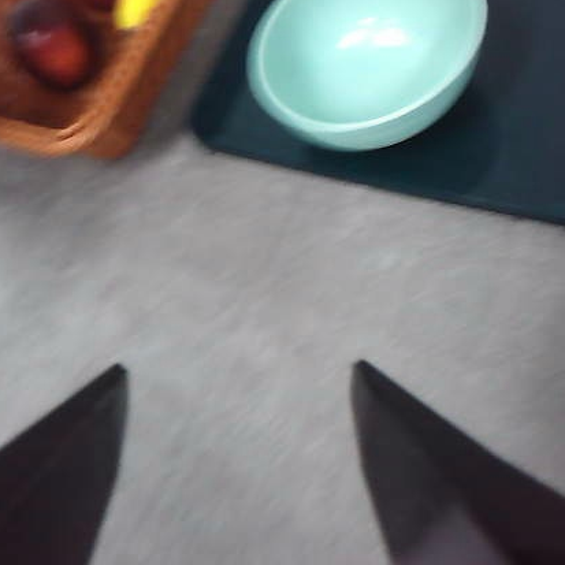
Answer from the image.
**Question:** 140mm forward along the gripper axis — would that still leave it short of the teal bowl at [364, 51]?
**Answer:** yes

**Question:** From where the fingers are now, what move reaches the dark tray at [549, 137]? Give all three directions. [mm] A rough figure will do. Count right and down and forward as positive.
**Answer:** 160, -3, 211

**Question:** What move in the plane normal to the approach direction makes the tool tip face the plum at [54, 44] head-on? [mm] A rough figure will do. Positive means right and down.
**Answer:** -129, -40

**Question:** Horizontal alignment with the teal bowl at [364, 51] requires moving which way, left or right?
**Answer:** right

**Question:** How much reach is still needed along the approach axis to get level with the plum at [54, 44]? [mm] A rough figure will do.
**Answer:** 351

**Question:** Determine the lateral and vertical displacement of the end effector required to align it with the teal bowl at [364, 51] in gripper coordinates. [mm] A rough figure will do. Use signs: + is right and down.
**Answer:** 78, -40

